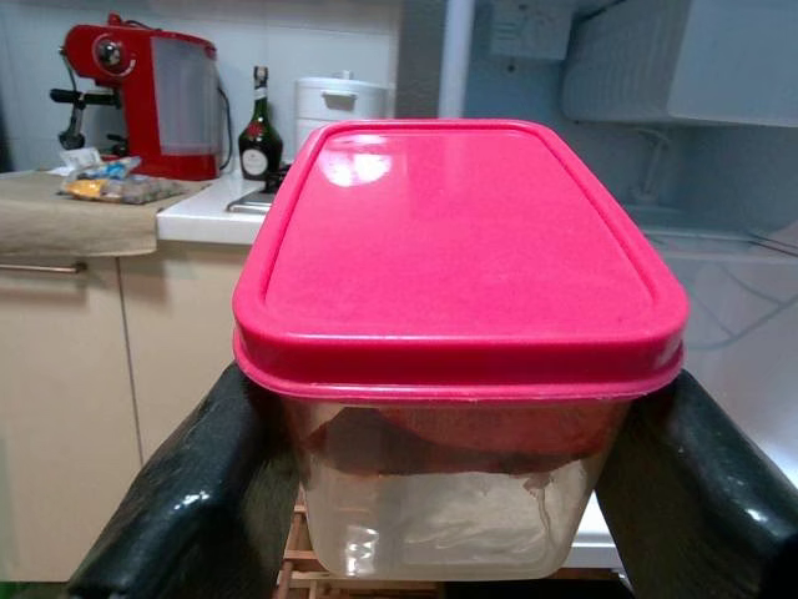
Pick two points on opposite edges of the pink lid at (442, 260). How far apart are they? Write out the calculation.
True span ~ 6.0 cm
Endpoints: (246, 264), (659, 257)
Apparent span = sqrt((659 - 246)**2 + (264 - 257)**2) = 413 px
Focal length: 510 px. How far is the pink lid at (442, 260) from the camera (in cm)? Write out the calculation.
Distance = focal length * true span / apparent span = 510 * 6.0 / 413 = 7.4 cm
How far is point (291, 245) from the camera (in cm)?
8.1
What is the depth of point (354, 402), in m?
0.06
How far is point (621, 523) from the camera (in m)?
0.08
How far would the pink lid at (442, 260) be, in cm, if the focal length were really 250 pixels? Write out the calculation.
Distance = focal length * true span / apparent span = 250 * 6.0 / 413 = 3.6 cm
